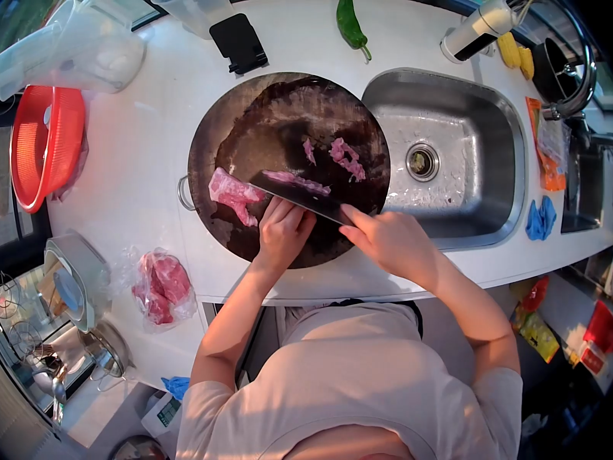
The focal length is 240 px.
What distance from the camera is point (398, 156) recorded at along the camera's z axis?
23.48 inches

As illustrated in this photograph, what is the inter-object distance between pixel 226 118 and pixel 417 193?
530mm

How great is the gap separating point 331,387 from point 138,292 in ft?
1.485

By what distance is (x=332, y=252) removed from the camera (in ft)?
1.302

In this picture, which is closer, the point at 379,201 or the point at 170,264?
the point at 379,201

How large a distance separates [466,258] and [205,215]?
0.530 metres

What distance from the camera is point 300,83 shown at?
32.5 cm

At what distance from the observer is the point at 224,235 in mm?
399

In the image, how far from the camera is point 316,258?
406mm

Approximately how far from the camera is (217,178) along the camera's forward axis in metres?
0.354

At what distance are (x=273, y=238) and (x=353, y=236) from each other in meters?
0.112

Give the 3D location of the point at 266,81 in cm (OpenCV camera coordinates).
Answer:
(-6.0, -24.3, 32.6)

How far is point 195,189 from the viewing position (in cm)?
37.8

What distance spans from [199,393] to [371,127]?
0.461m

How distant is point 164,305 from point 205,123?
0.411 meters

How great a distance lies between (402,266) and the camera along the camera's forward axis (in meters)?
0.256

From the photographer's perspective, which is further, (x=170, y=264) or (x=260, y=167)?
(x=170, y=264)

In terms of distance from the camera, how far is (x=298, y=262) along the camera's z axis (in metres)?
0.409

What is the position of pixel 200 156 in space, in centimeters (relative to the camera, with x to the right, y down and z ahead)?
(-18.0, -12.8, 36.3)

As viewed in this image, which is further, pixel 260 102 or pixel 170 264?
pixel 170 264

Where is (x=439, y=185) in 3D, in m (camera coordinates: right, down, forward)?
(0.395, -0.130, 0.606)
